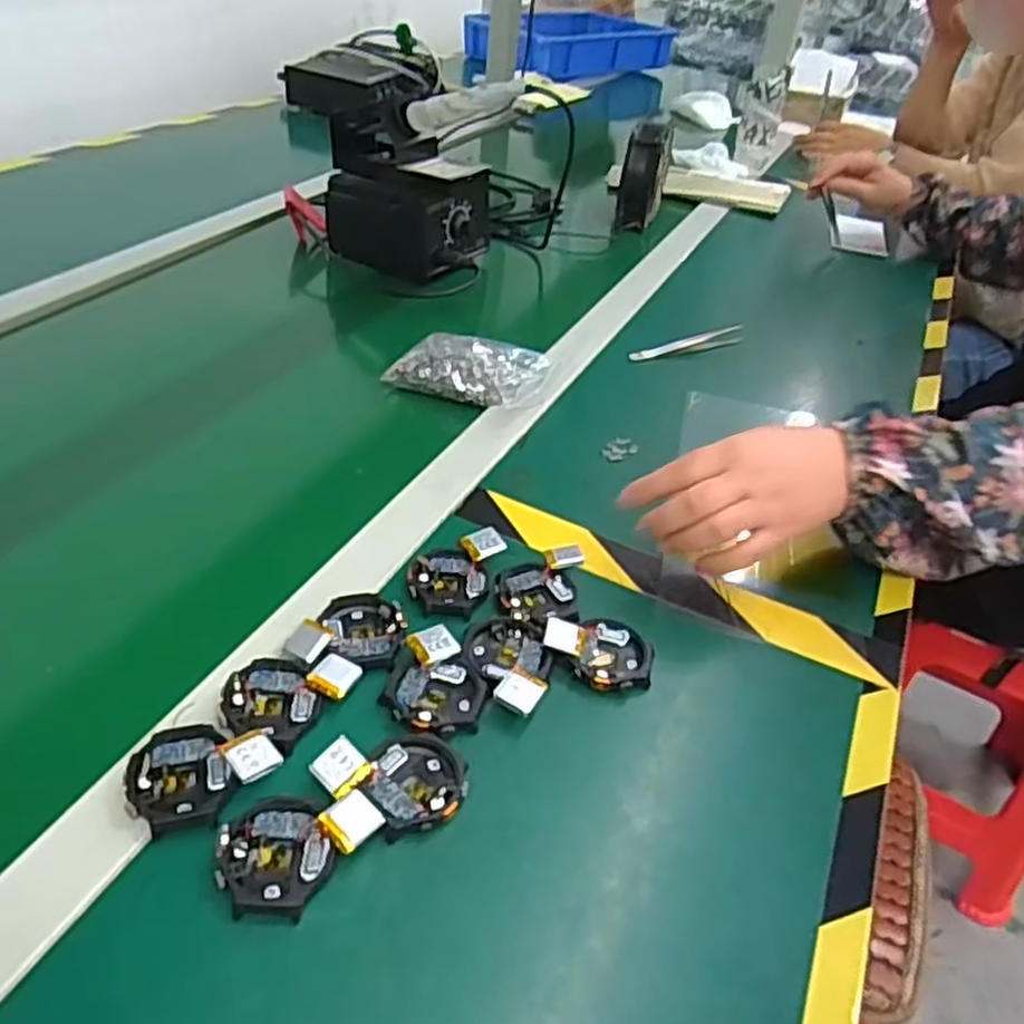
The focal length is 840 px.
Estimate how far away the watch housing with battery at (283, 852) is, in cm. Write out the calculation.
Edge pixels: (214, 852), (339, 852)
True size ≈ 5.4 cm
Size in pixels = 339 - 214 = 125 px
Depth = focal length · true size / size in pixels = 840 · 5.4 / 125 = 36.3 cm
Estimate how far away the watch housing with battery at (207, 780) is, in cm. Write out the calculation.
Edge pixels: (152, 837), (269, 737)
True size ≈ 7.1 cm
Size in pixels = √((269 - 152)² + (837 - 737)²) = 154 px
Depth = focal length · true size / size in pixels = 840 · 7.1 / 154 = 38.7 cm
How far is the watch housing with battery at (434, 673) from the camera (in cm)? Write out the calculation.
Edge pixels: (438, 624), (438, 736)
True size ≈ 5.9 cm
Size in pixels = 736 - 624 = 112 px
Depth = focal length · true size / size in pixels = 840 · 5.9 / 112 = 44.2 cm
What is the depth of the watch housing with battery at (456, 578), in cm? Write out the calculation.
Edge pixels: (410, 596), (505, 540)
True size ≈ 6.7 cm
Size in pixels = √((505 - 410)² + (596 - 540)²) = 110 px
Depth = focal length · true size / size in pixels = 840 · 6.7 / 110 = 51.2 cm
